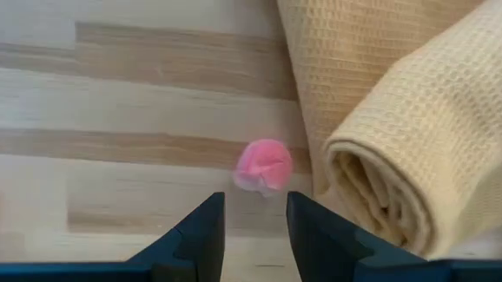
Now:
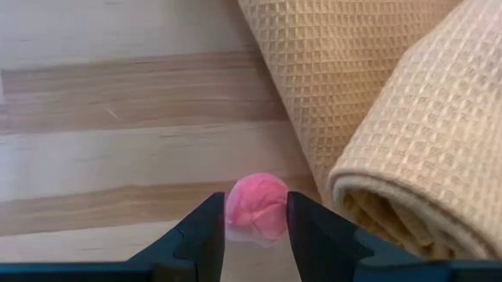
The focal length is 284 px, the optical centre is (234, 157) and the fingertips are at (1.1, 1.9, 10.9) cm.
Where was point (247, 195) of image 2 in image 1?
[257, 154]
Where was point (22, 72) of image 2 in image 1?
[91, 26]
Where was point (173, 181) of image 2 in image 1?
[199, 135]
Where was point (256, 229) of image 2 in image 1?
[262, 180]
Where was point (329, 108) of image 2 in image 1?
[332, 96]
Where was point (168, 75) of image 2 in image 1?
[207, 49]
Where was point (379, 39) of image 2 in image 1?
[379, 49]
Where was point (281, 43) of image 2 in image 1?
[305, 40]
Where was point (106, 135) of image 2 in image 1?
[151, 89]
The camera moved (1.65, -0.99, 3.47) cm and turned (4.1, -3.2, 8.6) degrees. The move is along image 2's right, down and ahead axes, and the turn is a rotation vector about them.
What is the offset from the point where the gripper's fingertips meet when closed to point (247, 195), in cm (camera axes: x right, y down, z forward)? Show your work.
Same point in image 1: (257, 154)
Lens distortion: small
Without the rotation = (257, 154) rotated by (-4.1, 3.2, -8.6) degrees = (274, 170)
Disparity in x = 274 − 247 = 27 px
Pixels from centre = 274 − 234 = 40 px
Depth = (focal length × move right − pixels from centre × move ahead) ÷ disparity = (284 × 1.65 − 40 × 3.47) ÷ 27 = (468.6 − 138.8) ÷ 27 = 329.8 ÷ 27 = 12.2 cm
Right of the camera = (x − centre x) × depth ÷ focal length = (247 − 234) × 12.2 ÷ 284 = 0.6 cm
Down from the camera = (y − centre y) × depth ÷ focal length = (195 − 157) × 12.2 ÷ 284 = 1.6 cm
From the fingertips = (right, down, depth) − fingertips = (0.6, 1.6, 12.2) − (1.1, 1.9, 10.9) = (-0.5, -0.3, 1.3) cm
Is that point where the fingertips would close? maybe
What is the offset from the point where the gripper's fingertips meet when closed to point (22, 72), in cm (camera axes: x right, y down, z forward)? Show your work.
Same point in image 1: (91, 26)
Lens distortion: small
Without the rotation = (91, 26) rotated by (-4.1, 3.2, -8.6) degrees = (98, 73)
Disparity in x = 98 − 22 = 76 px
Pixels from centre = 98 − 234 = -136 px
Depth = (focal length × move right − pixels from centre × move ahead) ÷ disparity = (284 × 1.65 − (-136) × 3.47) ÷ 76 = (468.6 − (-471.92)) ÷ 76 = 940.52 ÷ 76 = 12.4 cm
Right of the camera = (x − centre x) × depth ÷ focal length = (22 − 234) × 12.4 ÷ 284 = -9.3 cm
Down from the camera = (y − centre y) × depth ÷ focal length = (72 − 157) × 12.4 ÷ 284 = -3.7 cm
From the fingertips = (right, down, depth) − fingertips = (-9.3, -3.7, 12.4) − (1.1, 1.9, 10.9) = (-10.4, -5.6, 1.5) cm
Is that point where the fingertips would close? no
